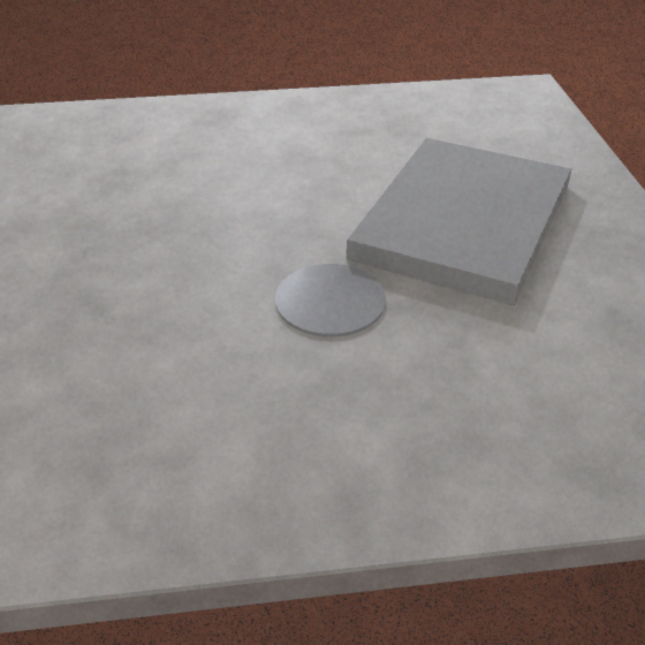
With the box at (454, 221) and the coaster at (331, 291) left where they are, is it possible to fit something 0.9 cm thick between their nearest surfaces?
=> Yes
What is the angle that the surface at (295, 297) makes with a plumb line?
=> 90°
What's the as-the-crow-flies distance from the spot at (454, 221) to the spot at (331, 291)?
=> 15.0 cm
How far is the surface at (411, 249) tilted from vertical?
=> 90°
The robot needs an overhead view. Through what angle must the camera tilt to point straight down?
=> 49°
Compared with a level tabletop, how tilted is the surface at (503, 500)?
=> 0°
